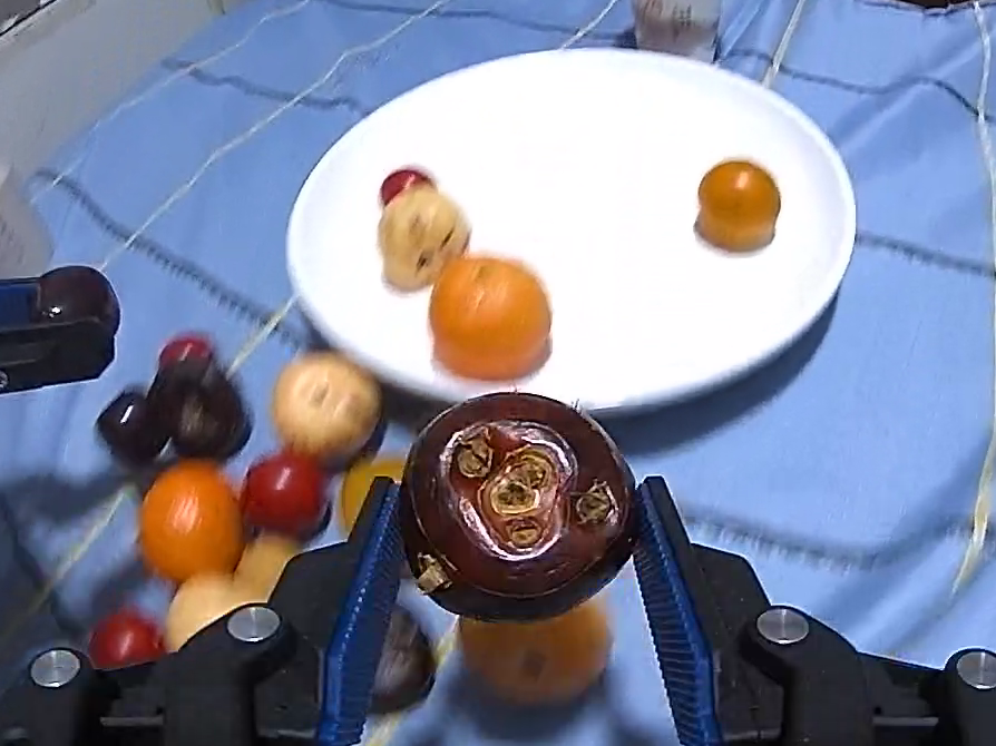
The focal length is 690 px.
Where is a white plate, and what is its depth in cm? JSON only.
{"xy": [575, 158], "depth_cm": 36.4}
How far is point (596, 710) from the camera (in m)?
0.18
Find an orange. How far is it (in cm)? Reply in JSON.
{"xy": [489, 304], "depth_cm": 24.1}
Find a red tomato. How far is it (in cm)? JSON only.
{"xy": [284, 496], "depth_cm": 22.3}
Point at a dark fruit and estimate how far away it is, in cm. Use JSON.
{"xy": [514, 496], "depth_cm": 11.0}
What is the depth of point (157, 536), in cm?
20.0
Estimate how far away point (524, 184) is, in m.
0.35
